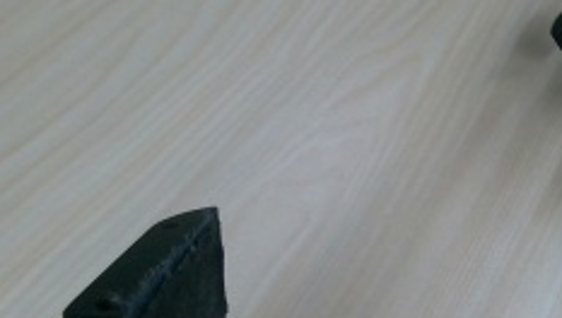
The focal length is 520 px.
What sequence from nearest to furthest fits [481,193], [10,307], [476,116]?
[10,307], [481,193], [476,116]

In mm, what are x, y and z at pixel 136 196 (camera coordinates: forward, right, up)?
(264, -68, -19)

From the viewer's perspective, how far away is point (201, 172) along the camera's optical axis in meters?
0.272

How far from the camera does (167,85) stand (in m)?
0.300

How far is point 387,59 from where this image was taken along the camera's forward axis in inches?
12.37

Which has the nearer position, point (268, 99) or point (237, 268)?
point (237, 268)

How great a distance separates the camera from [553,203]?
262 millimetres

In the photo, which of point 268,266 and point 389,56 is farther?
point 389,56

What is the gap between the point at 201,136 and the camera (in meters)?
0.283

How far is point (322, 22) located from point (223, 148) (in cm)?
10.7

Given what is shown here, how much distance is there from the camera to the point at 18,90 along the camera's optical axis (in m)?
0.297

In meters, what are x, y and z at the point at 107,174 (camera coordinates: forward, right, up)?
(0.271, -0.083, -0.008)

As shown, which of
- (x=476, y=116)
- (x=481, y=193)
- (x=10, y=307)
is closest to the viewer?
(x=10, y=307)

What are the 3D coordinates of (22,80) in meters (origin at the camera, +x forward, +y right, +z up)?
(0.300, -0.132, 0.040)

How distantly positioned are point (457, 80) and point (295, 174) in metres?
0.118

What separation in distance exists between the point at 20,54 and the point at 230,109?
11.6 centimetres

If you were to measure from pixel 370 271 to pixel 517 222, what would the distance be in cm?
8.4

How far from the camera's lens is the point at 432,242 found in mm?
250

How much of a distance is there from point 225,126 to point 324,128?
52mm

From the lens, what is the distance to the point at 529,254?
246 mm

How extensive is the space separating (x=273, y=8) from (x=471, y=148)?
0.148 metres

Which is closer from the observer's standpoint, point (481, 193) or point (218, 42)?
point (481, 193)

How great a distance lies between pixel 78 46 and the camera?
1.028 ft
